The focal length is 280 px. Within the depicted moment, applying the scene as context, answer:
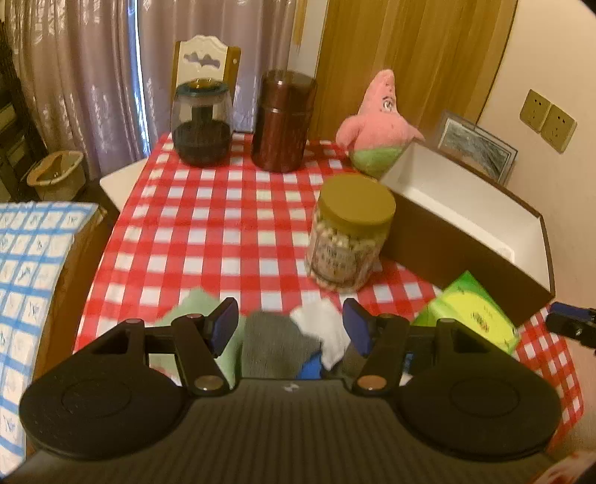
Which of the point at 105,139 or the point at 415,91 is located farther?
the point at 105,139

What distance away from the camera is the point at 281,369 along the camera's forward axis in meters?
0.236

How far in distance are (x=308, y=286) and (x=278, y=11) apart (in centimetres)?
134.0

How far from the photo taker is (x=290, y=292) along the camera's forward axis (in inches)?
14.84

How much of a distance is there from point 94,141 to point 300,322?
1.831m

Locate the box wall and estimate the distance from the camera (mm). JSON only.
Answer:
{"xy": [447, 242], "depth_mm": 348}

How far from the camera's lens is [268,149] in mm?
525

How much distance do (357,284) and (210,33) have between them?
1378mm

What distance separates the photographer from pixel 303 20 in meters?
0.705

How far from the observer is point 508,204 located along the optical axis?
17.81 inches

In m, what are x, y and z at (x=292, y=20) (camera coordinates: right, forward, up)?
(0.007, 1.038, 1.035)

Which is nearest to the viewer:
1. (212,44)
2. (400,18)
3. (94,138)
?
(400,18)

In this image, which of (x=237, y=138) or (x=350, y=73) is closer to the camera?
(x=350, y=73)

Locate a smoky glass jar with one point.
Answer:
(201,123)

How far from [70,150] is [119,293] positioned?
177.6 centimetres

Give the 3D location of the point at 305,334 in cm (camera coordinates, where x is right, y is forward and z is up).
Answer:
(1.3, 24.7, -9.2)

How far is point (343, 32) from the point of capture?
1.566ft

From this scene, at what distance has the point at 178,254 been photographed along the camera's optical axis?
0.387 m

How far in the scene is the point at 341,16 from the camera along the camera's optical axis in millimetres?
450
